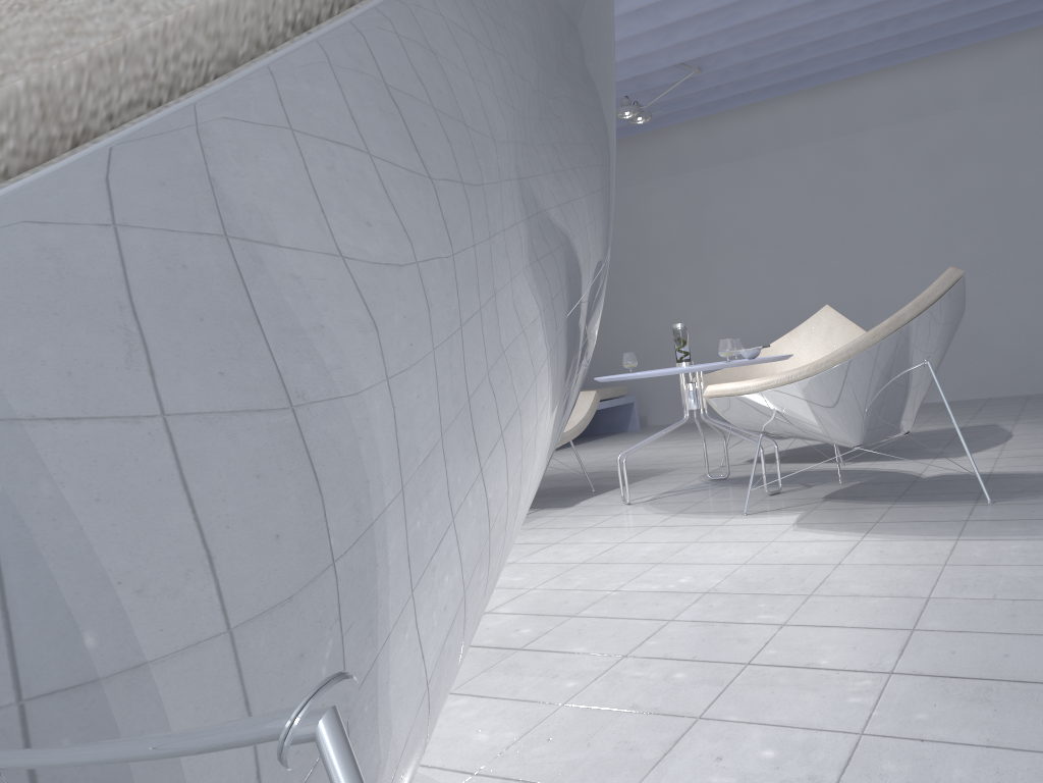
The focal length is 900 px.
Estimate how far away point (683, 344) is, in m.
3.800
